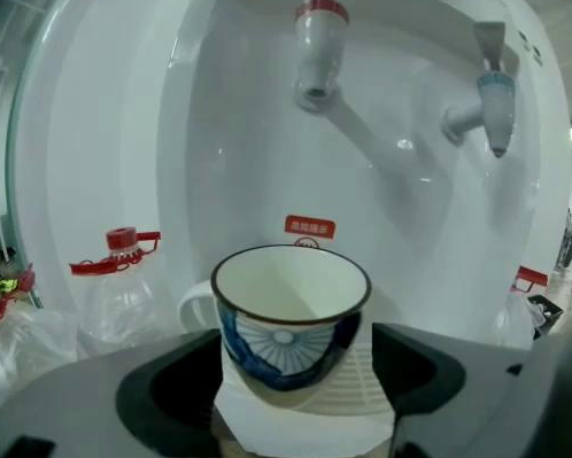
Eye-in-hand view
Can you tell how far the surface at (140,214) is from the camera in mm? No need to be exact. Use a full sentence. Answer: From the viewpoint of this photo, the surface at (140,214) is 399mm away.
Tell me the distance between the camera and the surface at (354,176). Answer in mm. No need to be exact. Use a full sentence. Answer: Along the camera's viewing axis, the surface at (354,176) is 105mm out.
What's the distance from my viewpoint to the surface at (385,160) in mm? No need to be exact. Use a full sentence. Answer: The camera is separated from the surface at (385,160) by 100mm.
